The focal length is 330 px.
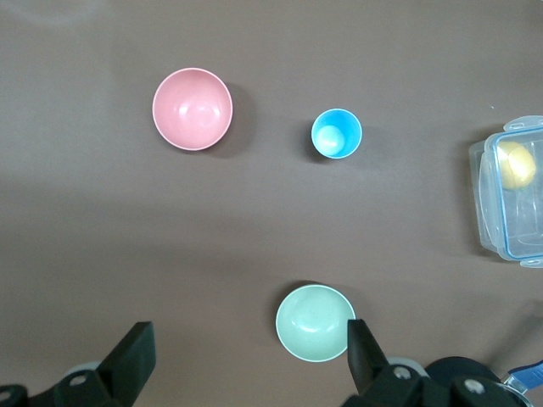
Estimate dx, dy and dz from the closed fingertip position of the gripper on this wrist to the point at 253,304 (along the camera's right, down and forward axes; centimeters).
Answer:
(-2.7, 12.6, 44.5)

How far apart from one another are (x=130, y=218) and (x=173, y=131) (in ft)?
0.587

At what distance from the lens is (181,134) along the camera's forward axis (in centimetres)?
56.2

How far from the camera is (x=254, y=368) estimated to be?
24.44 inches

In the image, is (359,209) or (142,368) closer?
(142,368)

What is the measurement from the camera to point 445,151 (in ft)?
1.889

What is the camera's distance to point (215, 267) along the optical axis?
23.79 inches

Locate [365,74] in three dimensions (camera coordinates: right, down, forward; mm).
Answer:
(160, -229, 572)

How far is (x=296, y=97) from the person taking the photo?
1.898ft

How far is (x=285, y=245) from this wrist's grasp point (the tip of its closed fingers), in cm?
43.8

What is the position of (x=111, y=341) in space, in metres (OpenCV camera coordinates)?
(-0.306, 0.258, 0.615)

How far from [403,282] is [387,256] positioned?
0.058 metres

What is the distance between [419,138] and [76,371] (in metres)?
0.594

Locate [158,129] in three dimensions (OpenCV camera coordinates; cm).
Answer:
(-19.1, -12.5, 54.1)

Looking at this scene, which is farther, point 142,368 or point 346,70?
point 346,70

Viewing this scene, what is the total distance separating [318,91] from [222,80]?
170mm

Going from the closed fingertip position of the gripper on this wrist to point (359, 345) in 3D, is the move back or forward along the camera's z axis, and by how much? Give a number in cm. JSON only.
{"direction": "back", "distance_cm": 3.7}

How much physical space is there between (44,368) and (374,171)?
72.5 centimetres

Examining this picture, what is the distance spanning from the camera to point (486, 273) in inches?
23.17

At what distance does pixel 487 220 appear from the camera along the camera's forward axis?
1.836 feet

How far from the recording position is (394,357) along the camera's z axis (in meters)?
0.609

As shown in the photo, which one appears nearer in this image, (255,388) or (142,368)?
(142,368)

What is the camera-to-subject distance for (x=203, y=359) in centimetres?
62.2

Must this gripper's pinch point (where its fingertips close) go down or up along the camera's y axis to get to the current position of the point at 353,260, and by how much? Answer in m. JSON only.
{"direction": "down", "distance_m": 0.043}

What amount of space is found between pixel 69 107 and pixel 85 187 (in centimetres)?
14.6
